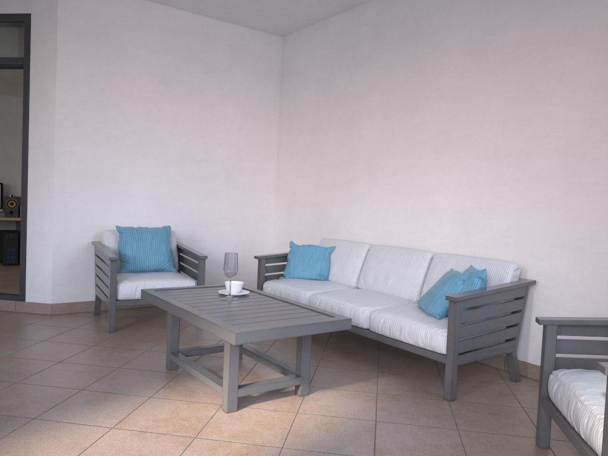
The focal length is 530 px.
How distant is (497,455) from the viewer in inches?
91.8

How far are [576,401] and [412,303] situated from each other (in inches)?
71.3

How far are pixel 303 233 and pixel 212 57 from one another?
2016mm

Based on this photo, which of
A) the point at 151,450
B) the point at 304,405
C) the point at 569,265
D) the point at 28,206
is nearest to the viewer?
the point at 151,450

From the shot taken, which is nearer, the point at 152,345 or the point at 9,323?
the point at 152,345

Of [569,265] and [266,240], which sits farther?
[266,240]

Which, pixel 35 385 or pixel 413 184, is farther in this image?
pixel 413 184

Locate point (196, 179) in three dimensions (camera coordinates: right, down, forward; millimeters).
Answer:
(-1091, -490, 5329)

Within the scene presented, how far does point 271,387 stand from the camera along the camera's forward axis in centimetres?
281

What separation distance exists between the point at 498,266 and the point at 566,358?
1.04 metres

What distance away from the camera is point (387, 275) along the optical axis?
4.08 metres

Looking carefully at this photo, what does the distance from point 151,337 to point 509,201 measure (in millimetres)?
2791

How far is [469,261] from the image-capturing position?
3581 mm

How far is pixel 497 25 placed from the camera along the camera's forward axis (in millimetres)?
3655

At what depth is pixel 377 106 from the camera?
461cm

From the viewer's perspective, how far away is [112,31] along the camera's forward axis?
4.76m

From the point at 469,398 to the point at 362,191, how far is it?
7.24 feet

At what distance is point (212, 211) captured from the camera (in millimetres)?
5454

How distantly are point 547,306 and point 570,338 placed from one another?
23cm

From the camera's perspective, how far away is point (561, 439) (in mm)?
2534

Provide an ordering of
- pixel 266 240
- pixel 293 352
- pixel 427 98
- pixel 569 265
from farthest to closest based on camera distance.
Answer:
pixel 266 240, pixel 427 98, pixel 293 352, pixel 569 265

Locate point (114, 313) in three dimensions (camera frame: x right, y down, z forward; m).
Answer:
(-1.48, 0.67, 4.12)

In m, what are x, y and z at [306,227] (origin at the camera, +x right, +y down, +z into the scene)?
(0.03, 0.00, 5.43)
